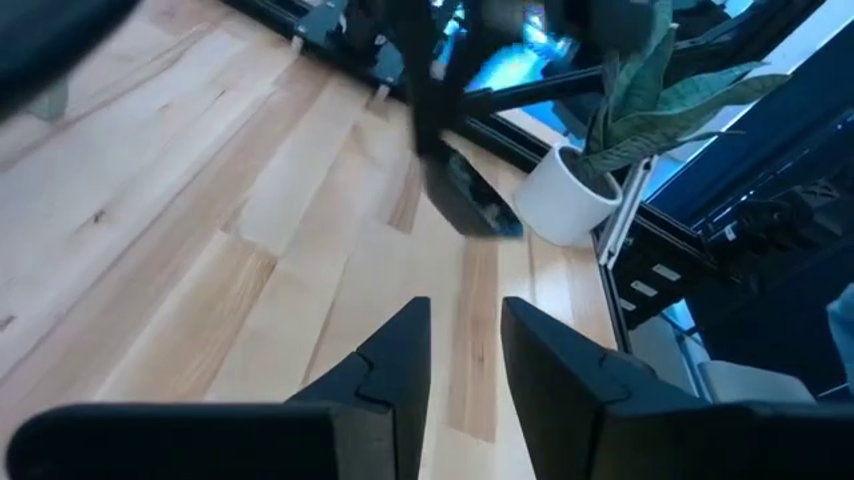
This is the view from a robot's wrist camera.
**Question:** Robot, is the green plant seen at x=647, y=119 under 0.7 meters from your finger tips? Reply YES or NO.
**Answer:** YES

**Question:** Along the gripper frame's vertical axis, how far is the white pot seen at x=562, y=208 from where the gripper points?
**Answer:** 0.065 meters down

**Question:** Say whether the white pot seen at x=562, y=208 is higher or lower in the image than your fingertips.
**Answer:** higher

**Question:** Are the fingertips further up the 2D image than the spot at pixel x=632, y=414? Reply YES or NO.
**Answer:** YES

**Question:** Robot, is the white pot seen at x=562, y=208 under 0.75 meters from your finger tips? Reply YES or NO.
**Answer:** YES

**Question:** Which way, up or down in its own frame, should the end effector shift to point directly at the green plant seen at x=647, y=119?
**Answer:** up

